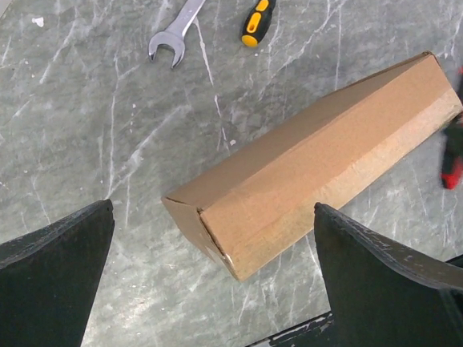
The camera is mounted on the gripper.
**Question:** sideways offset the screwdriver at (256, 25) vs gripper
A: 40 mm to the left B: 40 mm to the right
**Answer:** B

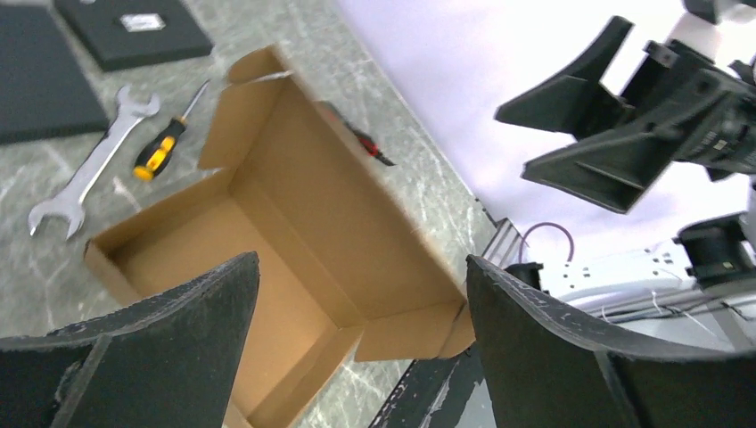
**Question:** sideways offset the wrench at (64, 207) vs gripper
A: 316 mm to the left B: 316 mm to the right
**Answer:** A

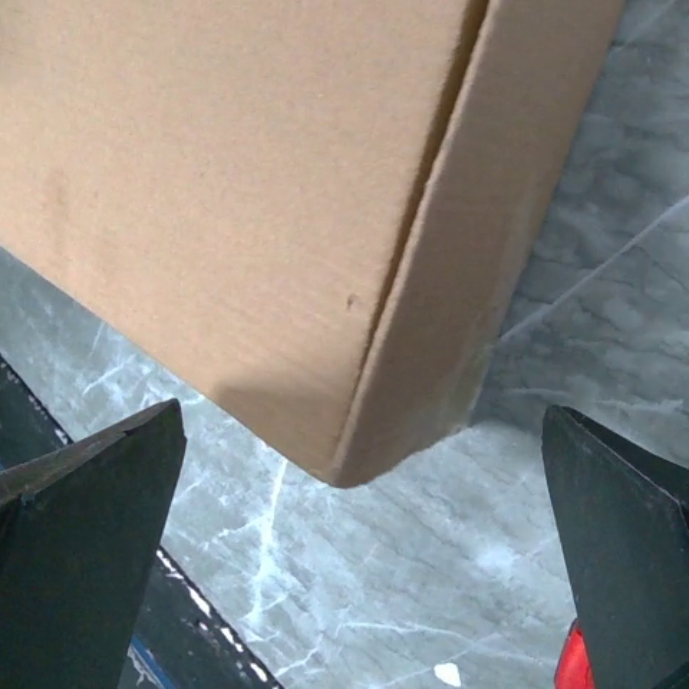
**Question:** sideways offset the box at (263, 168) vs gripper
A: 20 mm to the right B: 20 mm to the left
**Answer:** B

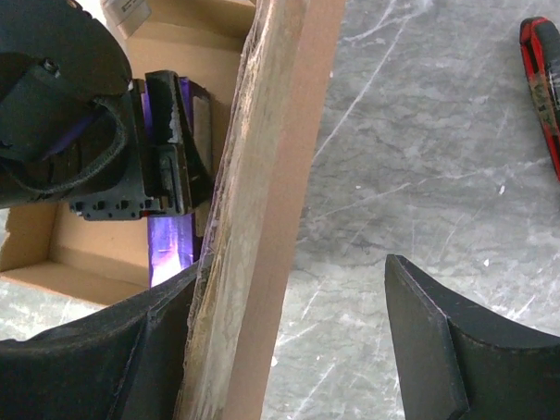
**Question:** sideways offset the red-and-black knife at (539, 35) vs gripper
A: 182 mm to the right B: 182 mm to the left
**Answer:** A

